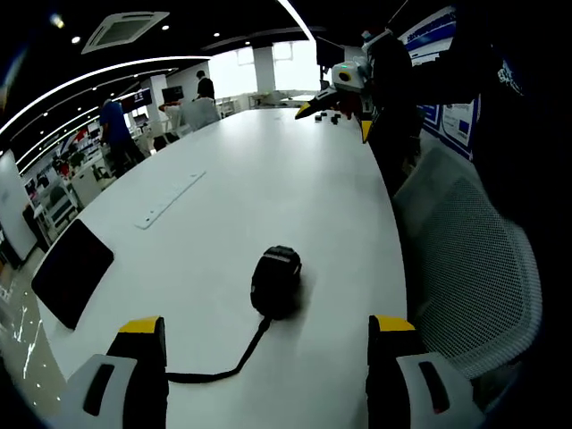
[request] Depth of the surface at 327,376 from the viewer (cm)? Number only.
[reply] 17.7
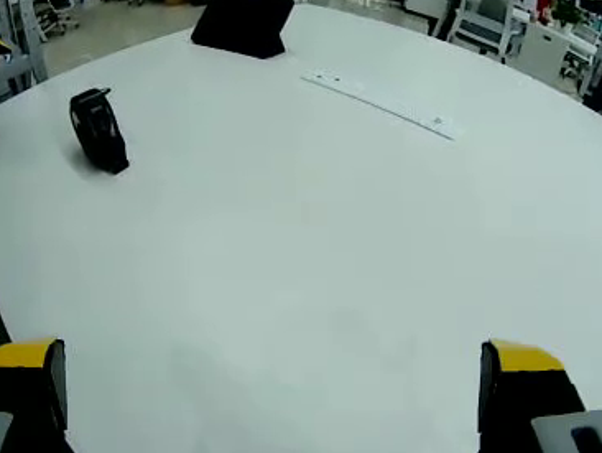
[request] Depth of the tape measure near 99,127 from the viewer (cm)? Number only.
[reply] 34.5
